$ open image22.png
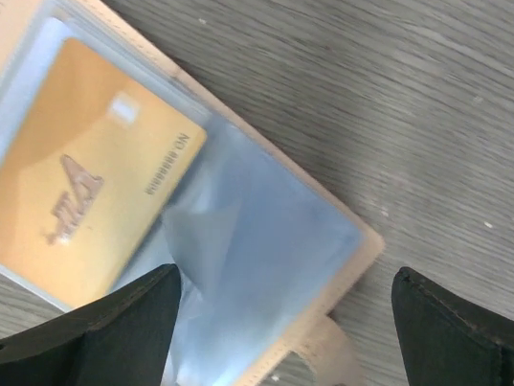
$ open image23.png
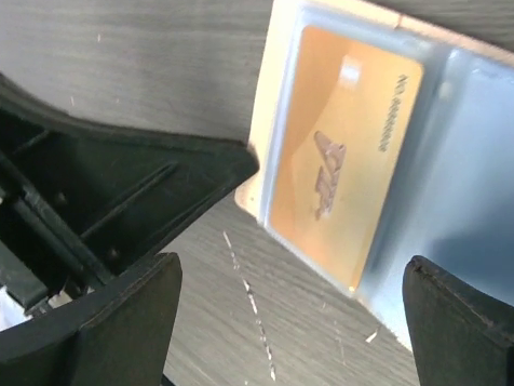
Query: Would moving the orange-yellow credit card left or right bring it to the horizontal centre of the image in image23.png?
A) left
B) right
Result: A)
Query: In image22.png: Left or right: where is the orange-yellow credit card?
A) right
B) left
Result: B)
